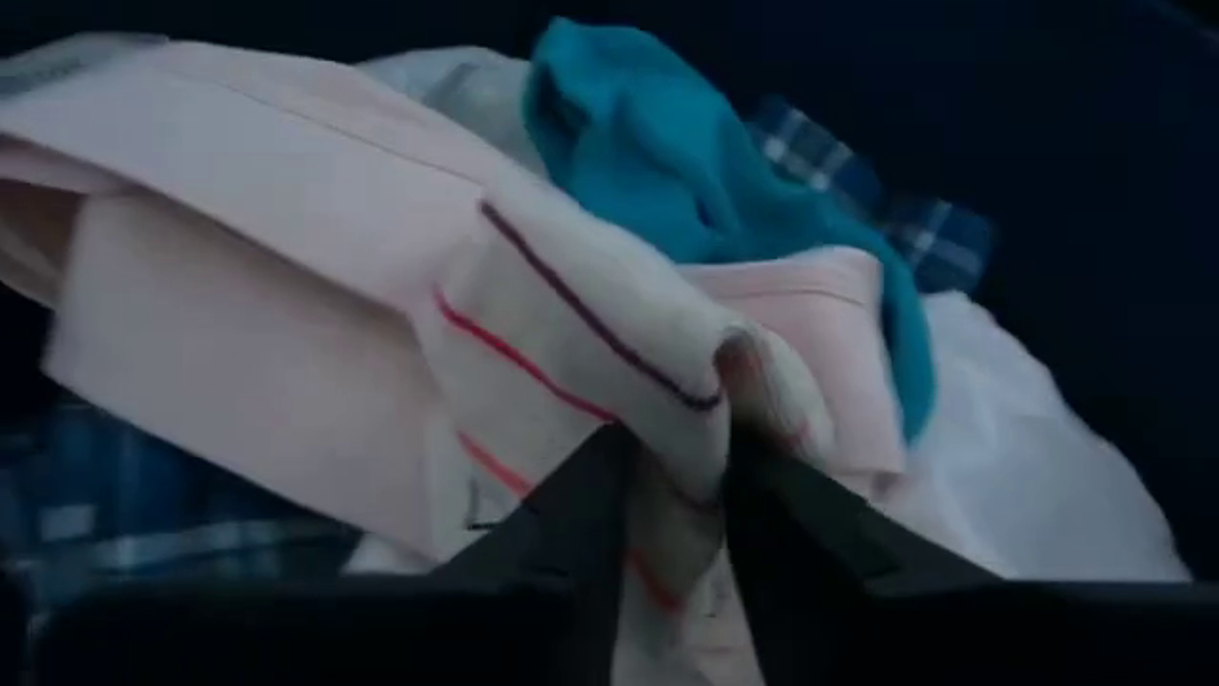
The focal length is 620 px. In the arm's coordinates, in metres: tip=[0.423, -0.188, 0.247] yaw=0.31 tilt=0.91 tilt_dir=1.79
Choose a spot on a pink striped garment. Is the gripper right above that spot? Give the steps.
Pink striped garment: at (555, 324)
Spot straight below the gripper: (671, 449)
Error right in the picture ≈ -0.022 m
Error up in the picture ≈ 0.013 m
Picture right, in the arm's axes = (cos(yaw), sin(yaw)) = (cos(0.31), sin(0.31)) = (0.952, 0.305)
Picture up, in the arm's axes = (-sin(yaw), cos(yaw)) = (-0.305, 0.952)
Move = error right · picture right + error up · picture up = -0.022 · (0.952, 0.305) + 0.013 · (-0.305, 0.952) = (-0.025, 0.006) m
New position = tip + move = (0.423, -0.188) + (-0.025, 0.006) = (0.398, -0.182) m
Length of the move = √((-0.025)² + 0.006²) = 0.026 m
Lined up (within 0.02 m)? 0.026 ≥ 0.02, so no
